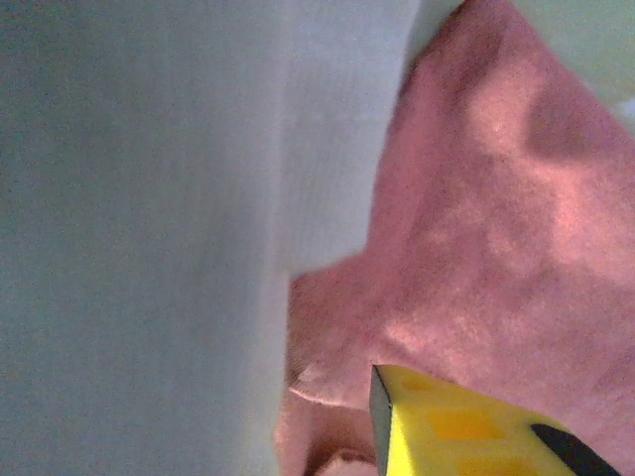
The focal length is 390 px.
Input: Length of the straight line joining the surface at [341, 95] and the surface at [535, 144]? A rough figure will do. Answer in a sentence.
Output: Between the surface at [341, 95] and the surface at [535, 144], the distance is 2 inches.
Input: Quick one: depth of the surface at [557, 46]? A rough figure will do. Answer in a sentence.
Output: The distance between the lens and the surface at [557, 46] is 4 inches.
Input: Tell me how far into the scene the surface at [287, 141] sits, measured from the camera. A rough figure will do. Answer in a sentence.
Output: The camera is separated from the surface at [287, 141] by 3 inches.
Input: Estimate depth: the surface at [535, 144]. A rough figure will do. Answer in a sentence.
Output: The camera sees the surface at [535, 144] at a depth of 4 inches.
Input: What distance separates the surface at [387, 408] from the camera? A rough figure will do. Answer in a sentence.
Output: Judging by eye, the surface at [387, 408] is 3 inches from the camera.
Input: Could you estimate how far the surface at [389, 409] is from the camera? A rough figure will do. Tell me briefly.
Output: The depth of the surface at [389, 409] is 3 inches.
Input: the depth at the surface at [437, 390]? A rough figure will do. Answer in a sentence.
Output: The distance from the camera to the surface at [437, 390] is 3 inches.
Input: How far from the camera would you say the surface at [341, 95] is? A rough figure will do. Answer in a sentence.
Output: From the viewpoint of this photo, the surface at [341, 95] is 4 inches away.
